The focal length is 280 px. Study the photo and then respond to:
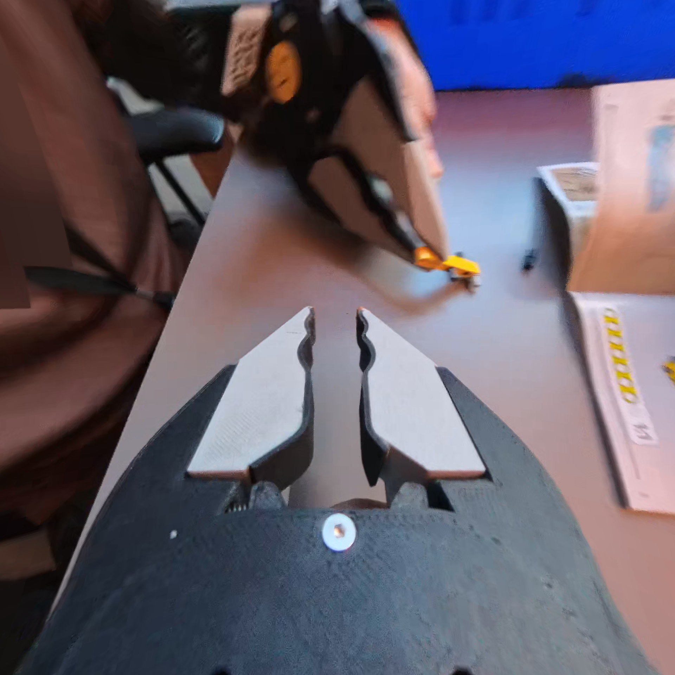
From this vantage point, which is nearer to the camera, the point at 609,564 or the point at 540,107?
the point at 609,564

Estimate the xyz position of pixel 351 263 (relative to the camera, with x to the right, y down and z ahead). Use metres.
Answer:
(0.011, -0.055, 0.210)

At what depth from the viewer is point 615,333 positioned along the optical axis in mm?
164

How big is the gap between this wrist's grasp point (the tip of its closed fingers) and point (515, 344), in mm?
113

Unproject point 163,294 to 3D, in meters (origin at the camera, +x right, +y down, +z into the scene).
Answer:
(-0.170, -0.042, 0.277)

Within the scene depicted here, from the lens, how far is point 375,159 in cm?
15.6

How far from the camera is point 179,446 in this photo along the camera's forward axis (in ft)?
0.23

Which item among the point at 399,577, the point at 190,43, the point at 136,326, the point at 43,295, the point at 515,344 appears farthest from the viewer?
the point at 136,326

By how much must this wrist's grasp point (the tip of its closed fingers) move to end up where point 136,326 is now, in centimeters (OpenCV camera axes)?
(-18.2, 0.4, 10.5)

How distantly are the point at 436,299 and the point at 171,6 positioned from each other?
0.604 feet

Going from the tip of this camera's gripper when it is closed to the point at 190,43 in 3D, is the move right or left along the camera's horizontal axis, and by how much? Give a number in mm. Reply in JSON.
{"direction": "left", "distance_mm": 62}

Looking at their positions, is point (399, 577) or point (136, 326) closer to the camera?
point (399, 577)

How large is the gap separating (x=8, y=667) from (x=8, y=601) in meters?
0.03

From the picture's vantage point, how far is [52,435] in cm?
20.6

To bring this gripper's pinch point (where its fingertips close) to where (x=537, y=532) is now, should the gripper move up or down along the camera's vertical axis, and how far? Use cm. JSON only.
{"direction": "down", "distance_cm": 5.1}

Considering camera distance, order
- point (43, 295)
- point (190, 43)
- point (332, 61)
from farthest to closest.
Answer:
point (43, 295), point (332, 61), point (190, 43)

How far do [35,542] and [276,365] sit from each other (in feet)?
1.39

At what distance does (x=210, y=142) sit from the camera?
386 mm

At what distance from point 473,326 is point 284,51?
19.2 cm

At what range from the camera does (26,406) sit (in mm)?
191

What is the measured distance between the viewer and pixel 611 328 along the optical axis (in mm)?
165

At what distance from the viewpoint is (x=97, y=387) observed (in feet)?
0.75

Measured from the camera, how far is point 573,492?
14.0 centimetres

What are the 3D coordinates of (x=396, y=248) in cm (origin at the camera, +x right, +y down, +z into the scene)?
(3.6, -5.5, 17.4)

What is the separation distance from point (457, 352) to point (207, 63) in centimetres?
20.0

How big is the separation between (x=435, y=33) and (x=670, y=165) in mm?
213

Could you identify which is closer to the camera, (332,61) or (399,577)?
(399,577)
